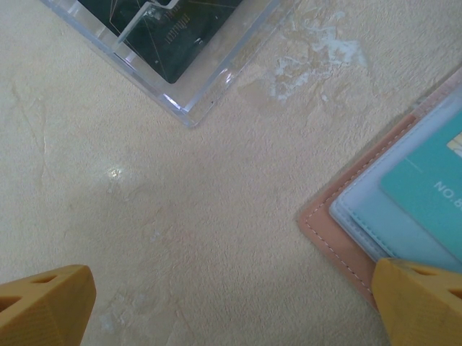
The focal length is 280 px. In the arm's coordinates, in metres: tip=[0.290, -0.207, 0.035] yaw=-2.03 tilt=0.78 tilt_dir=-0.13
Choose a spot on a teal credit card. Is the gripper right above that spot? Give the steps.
Teal credit card: at (424, 184)
Going straight down, the gripper lands at: (245, 269)
Error right in the image ≈ 0.063 m
Error up in the image ≈ 0.028 m
Image right, in the arm's axes = (cos(yaw), sin(yaw)) = (cos(-2.03), sin(-2.03)) = (-0.443, -0.896)
Image up, in the arm's axes = (-sin(yaw), cos(yaw)) = (0.896, -0.443)
Move = error right × image right + error up × image up = 0.063 × (-0.443, -0.896) + 0.028 × (0.896, -0.443) = (-0.003, -0.069) m
Goal = tip + move = (0.290, -0.207) + (-0.003, -0.069) = (0.287, -0.276) m
Length of the move = √((-0.003)² + (-0.069)²) = 0.069 m
Lined up (within 0.02 m)? 0.069 ≥ 0.02, so no
